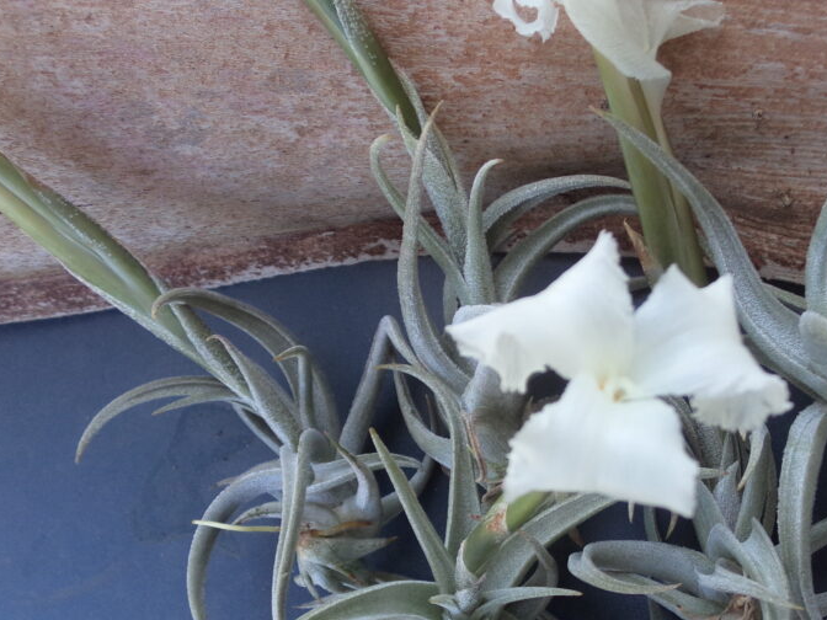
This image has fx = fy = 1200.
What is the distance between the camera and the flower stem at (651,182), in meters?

Looks like 0.238 meters.

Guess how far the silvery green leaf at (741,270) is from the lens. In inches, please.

Estimated at 8.8 inches.

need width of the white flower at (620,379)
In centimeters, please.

4.8 centimeters, roughly.

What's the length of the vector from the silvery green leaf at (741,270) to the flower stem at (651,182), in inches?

My estimate is 1.1 inches.

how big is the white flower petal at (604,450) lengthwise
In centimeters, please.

2.6 centimeters or so.

